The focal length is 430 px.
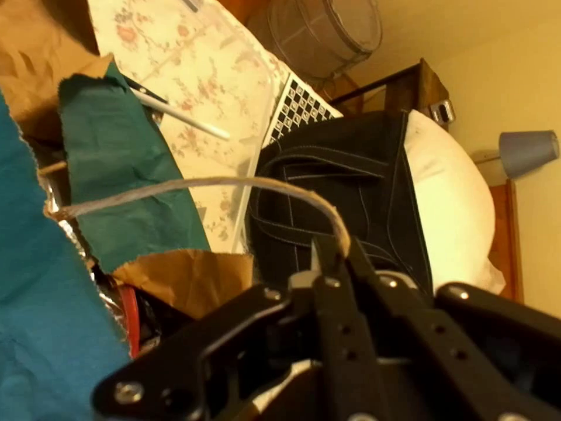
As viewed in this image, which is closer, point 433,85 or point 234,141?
point 234,141

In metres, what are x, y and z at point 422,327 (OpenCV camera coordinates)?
(0.033, 0.027, 0.100)

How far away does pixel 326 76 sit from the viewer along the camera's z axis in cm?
204.0

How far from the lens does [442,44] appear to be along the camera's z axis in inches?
101.99

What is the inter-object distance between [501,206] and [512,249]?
0.790 feet

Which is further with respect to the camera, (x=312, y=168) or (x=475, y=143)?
(x=475, y=143)

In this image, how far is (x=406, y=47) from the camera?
2.66 m

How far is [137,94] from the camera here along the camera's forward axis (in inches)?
22.09

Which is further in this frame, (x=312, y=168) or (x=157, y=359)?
(x=312, y=168)

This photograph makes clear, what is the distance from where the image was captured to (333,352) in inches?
3.57

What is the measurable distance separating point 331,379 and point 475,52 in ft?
9.53

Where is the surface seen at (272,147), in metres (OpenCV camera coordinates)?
(-0.016, -0.126, 0.849)

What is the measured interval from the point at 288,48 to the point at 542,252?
4.579 ft

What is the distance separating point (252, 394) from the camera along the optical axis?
0.12 metres

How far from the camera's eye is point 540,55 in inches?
90.54

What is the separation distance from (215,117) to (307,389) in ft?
2.38

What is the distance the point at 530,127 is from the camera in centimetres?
218.2

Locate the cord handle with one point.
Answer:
(258, 182)
